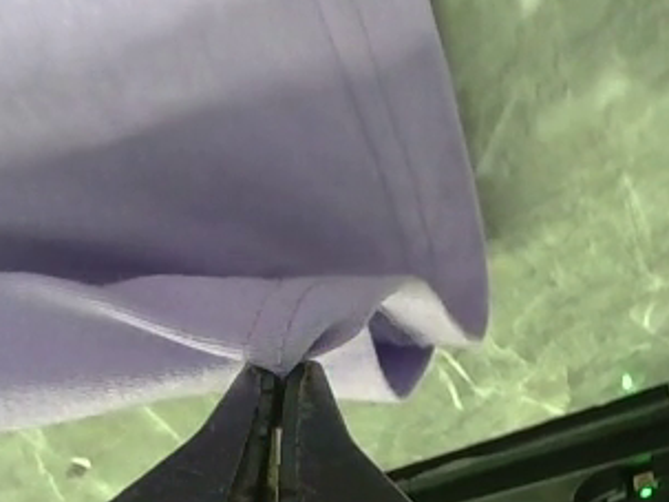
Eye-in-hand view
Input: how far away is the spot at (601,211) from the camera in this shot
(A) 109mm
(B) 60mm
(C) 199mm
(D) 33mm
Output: C
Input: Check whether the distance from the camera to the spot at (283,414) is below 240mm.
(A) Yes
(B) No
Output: A
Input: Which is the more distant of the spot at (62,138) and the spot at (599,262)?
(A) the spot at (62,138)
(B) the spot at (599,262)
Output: B
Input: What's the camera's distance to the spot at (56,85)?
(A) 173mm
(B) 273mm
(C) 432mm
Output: A
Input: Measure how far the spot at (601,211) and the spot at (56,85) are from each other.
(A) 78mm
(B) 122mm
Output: B
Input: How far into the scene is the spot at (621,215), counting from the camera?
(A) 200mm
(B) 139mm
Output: A
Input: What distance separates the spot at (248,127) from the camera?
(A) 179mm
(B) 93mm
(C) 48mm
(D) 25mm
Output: A
